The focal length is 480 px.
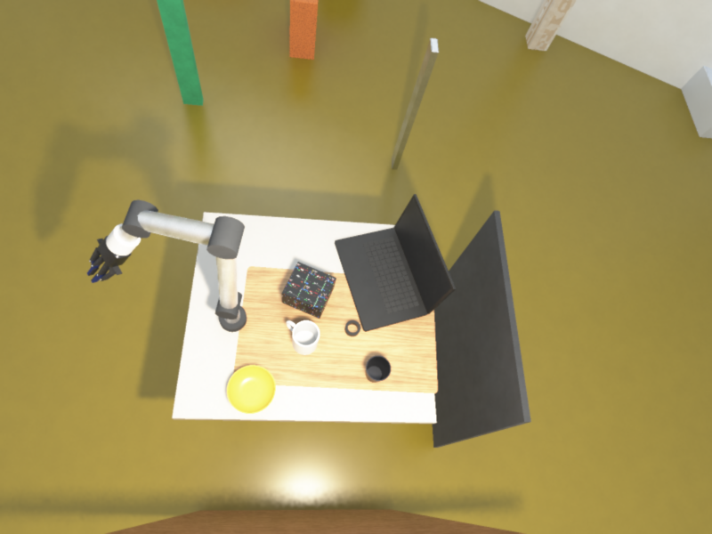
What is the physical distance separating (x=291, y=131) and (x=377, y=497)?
198.6 centimetres

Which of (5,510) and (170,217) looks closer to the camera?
(170,217)

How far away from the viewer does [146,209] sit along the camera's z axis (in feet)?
3.70

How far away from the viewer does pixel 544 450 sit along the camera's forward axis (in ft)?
7.32

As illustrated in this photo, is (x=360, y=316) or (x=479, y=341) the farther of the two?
(x=479, y=341)

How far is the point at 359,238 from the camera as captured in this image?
5.427 feet

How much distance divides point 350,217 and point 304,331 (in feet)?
4.00

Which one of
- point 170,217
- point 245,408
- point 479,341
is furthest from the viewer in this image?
point 479,341

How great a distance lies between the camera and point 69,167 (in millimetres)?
2511

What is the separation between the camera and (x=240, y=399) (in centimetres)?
138.8

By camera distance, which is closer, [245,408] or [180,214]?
[245,408]

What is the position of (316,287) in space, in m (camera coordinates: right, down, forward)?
(-0.122, 0.062, 1.479)

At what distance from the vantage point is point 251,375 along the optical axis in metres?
1.42

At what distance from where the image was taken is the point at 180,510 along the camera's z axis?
6.344 ft

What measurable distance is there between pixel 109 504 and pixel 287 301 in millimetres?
1207

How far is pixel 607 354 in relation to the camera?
2.48 meters

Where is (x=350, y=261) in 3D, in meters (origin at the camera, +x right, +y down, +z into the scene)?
(-0.019, -0.019, 1.614)

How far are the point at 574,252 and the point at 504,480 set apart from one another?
131.5cm

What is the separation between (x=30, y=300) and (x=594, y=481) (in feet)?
8.91

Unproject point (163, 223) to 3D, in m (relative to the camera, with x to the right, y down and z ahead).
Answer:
(-0.427, -0.096, 1.064)

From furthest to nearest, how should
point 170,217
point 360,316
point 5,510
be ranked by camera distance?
point 5,510 > point 360,316 > point 170,217

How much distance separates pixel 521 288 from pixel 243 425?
1.57m

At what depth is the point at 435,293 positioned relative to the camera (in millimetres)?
1497
